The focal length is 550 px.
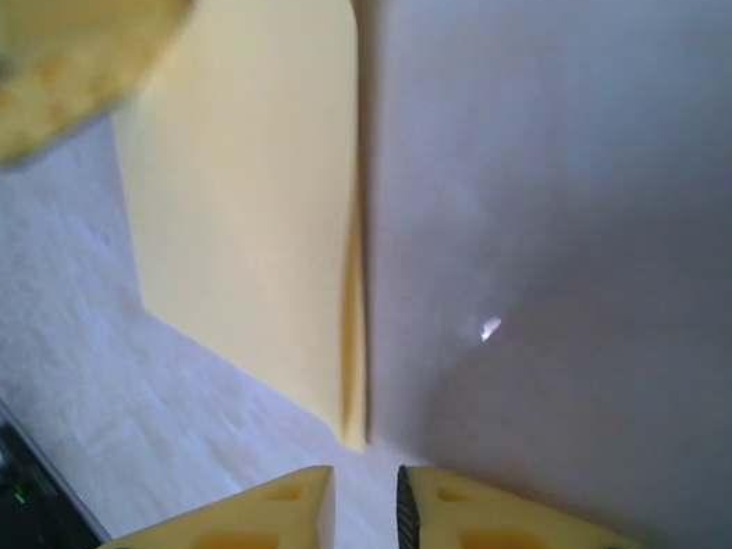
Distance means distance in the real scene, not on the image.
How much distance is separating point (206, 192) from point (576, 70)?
8.6cm

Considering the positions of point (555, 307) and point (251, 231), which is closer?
point (555, 307)

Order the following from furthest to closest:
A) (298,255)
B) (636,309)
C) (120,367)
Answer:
(120,367)
(298,255)
(636,309)

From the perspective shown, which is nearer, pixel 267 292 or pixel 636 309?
pixel 636 309

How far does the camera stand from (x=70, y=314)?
22.6 cm

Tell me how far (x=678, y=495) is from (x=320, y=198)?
0.227 feet

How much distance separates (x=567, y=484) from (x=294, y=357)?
0.060 m

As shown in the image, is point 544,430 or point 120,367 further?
point 120,367

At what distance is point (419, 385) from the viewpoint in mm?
92

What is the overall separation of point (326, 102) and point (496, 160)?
33mm

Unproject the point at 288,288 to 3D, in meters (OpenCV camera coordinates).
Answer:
(-0.015, 0.003, 0.110)

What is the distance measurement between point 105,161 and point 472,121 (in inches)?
4.93

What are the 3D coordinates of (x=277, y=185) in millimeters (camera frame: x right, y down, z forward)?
(-17, -17, 104)

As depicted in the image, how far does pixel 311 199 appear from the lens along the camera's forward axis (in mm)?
99

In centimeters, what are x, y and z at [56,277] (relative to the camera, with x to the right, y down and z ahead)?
(-12.8, 0.1, 22.5)

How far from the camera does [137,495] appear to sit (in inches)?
9.04

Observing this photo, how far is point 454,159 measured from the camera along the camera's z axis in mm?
76

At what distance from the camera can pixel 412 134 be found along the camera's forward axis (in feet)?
0.262

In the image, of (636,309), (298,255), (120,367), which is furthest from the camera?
(120,367)

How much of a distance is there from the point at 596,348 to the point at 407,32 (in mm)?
49

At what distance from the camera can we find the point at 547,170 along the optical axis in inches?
2.63

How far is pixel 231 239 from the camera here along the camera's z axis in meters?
0.121

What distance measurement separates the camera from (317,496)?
0.076 meters
